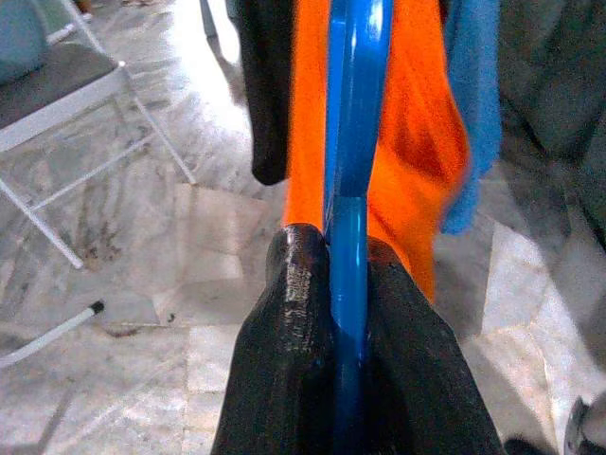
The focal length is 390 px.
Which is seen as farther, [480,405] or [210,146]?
[210,146]

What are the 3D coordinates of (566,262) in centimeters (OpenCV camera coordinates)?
(59.9, 7.9, 88.7)

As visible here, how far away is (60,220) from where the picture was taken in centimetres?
118.2

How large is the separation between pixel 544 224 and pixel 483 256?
7.22 inches

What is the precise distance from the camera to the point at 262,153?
24.87 inches

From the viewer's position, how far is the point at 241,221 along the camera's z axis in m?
1.093

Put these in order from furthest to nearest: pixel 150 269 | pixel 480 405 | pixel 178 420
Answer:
pixel 150 269 > pixel 178 420 > pixel 480 405

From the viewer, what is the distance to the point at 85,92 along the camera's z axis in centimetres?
85.8

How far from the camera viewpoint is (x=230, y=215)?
1.113 m

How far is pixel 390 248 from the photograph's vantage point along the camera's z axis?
85mm

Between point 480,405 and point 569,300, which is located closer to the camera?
point 480,405

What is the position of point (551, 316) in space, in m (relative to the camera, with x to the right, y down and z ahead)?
(0.517, 0.186, 0.812)

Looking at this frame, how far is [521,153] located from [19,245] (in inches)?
58.88

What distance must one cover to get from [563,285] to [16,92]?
51.74 inches

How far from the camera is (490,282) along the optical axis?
886 millimetres

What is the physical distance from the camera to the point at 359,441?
0.207 feet

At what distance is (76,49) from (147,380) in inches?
33.65

